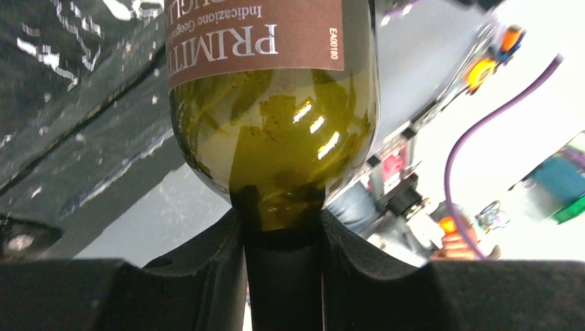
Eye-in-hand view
1. the depth at the surface at (316, 95) in millimeters? Number only.
76
2. Any idea how far the surface at (316, 95) is from the surface at (408, 100) in millimeters? Number only.
598
3. Compute the depth of the surface at (230, 218) in camera coordinates. Give it in millimeters. Number only.
111
4. How far away from the viewer does the surface at (319, 94) sit in millimeters? Number only.
76
5. What depth does the camera see the surface at (140, 40) at in millimeters? Number only.
251
6. Which is the more faraway one, the surface at (503, 229) or the surface at (462, 53)?
surface at (503, 229)
7. Let me know the depth of the surface at (408, 100). Give it in millimeters. Number only.
609
